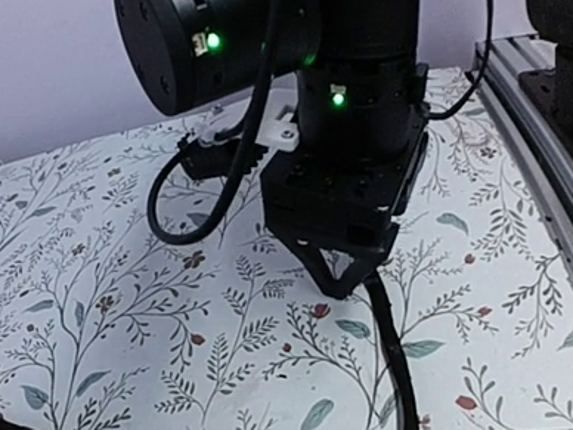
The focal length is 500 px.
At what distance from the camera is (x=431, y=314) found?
11.18 inches

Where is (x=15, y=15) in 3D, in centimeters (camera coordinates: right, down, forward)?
(-35.0, -27.0, 56.2)

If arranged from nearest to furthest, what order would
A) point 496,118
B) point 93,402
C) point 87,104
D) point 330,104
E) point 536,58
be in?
point 330,104
point 93,402
point 496,118
point 536,58
point 87,104

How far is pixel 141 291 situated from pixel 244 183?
5.37 inches

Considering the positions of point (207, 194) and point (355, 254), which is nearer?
point (355, 254)

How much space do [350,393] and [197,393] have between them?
0.293 ft

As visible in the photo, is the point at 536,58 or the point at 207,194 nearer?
the point at 207,194

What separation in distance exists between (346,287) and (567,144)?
0.235m

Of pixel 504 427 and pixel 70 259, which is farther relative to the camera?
pixel 70 259

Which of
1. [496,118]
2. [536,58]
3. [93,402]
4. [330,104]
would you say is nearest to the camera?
[330,104]

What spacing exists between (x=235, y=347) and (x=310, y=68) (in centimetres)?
17.4

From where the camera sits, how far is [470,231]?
1.077 feet

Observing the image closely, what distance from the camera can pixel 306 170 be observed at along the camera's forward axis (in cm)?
23.9

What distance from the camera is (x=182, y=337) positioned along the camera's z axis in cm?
31.5

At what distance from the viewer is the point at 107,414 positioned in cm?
27.6

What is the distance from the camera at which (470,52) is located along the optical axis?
1.908 ft

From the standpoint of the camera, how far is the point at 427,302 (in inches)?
11.48

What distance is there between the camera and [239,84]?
0.165m

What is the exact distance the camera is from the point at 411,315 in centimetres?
28.7

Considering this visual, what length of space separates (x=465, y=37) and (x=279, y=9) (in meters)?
0.498

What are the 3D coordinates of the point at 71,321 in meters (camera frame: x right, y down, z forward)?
(-0.161, 0.081, 0.350)

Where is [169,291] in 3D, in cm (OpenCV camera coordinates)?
(-8.4, 5.6, 35.3)

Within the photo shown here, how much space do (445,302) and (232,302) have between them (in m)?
0.138
